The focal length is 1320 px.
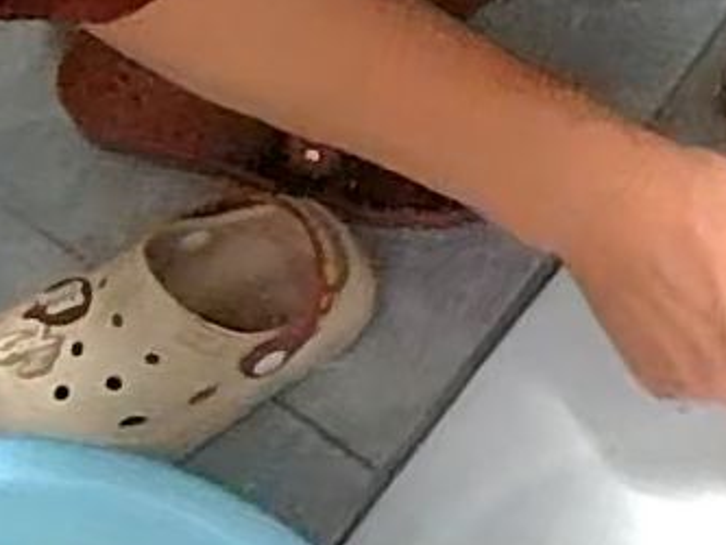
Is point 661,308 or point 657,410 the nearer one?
point 661,308

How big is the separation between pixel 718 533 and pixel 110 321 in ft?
0.843

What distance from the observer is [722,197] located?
1.347 feet

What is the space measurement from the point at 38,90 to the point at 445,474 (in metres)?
0.261

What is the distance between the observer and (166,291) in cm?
51.6

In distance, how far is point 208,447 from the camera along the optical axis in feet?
1.738

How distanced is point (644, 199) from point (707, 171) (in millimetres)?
21

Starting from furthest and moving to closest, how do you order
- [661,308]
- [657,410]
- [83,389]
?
[657,410] → [83,389] → [661,308]

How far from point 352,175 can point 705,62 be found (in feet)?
0.601

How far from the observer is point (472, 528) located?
0.547 meters

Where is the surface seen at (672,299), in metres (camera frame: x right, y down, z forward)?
(0.097, 0.008, 0.421)

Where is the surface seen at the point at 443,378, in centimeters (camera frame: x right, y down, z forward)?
(3.4, 4.4, 56.3)

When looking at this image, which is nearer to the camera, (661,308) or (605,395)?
(661,308)

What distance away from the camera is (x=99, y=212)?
1.911 feet

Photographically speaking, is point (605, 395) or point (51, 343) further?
point (605, 395)

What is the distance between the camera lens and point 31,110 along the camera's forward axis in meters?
0.614

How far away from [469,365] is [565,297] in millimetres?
53

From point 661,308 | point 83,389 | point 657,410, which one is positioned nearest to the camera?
point 661,308

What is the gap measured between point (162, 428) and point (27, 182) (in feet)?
0.500

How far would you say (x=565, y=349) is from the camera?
0.572 meters

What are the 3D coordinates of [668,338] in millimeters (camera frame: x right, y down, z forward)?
(97, 21, 428)

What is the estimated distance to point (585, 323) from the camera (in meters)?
0.576

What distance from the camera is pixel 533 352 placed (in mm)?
570
